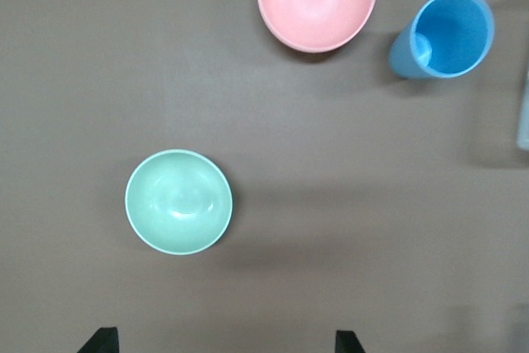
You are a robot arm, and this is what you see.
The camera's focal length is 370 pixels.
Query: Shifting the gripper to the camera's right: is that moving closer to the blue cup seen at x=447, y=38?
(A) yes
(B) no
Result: A
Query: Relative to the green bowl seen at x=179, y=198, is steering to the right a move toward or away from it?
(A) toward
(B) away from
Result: B
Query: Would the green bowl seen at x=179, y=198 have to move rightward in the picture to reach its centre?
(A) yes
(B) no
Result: A
